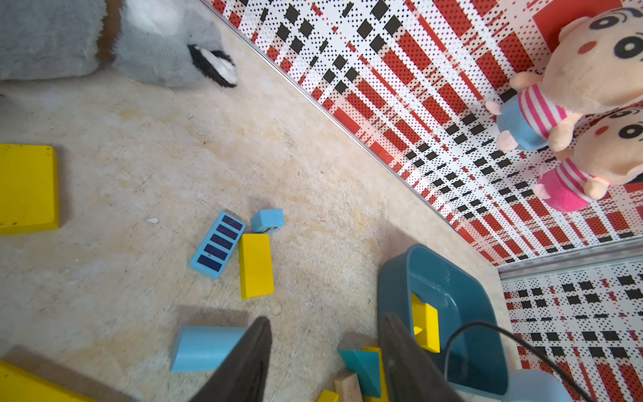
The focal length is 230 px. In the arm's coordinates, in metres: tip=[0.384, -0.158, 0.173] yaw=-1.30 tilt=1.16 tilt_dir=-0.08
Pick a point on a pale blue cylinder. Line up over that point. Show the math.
Pale blue cylinder: at (204, 348)
Spot straight below the gripper: (225, 340)
Gap right in the picture ≈ -0.015 m
Gap up in the picture ≈ -0.006 m
Picture right, in the arm's axes = (cos(yaw), sin(yaw)) = (cos(-1.30), sin(-1.30)) = (0.267, -0.964)
Picture up, in the arm's axes = (-sin(yaw), cos(yaw)) = (0.964, 0.267)
Move = gap right * picture right + gap up * picture up = -0.015 * (0.267, -0.964) + (-0.006) * (0.964, 0.267) = (-0.010, 0.013) m
Goal = tip + move = (0.384, -0.158) + (-0.010, 0.013) = (0.374, -0.145) m
Distance to move = sqrt((-0.010)^2 + 0.013^2) = 0.016 m
Lined up before moving (within 0.02 m)? 0.016 < 0.02, so yes
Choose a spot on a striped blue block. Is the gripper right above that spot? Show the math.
Striped blue block: at (217, 245)
Spot straight below the gripper: (225, 340)
Gap right in the picture ≈ -0.022 m
Gap up in the picture ≈ 0.076 m
Picture right, in the arm's axes = (cos(yaw), sin(yaw)) = (cos(-1.30), sin(-1.30)) = (0.267, -0.964)
Picture up, in the arm's axes = (-sin(yaw), cos(yaw)) = (0.964, 0.267)
Move = gap right * picture right + gap up * picture up = -0.022 * (0.267, -0.964) + 0.076 * (0.964, 0.267) = (0.067, 0.041) m
Goal = tip + move = (0.384, -0.158) + (0.067, 0.041) = (0.451, -0.117) m
Distance to move = sqrt(0.067^2 + 0.041^2) = 0.079 m
Lined up (within 0.02 m)? 0.079 >= 0.02, so no
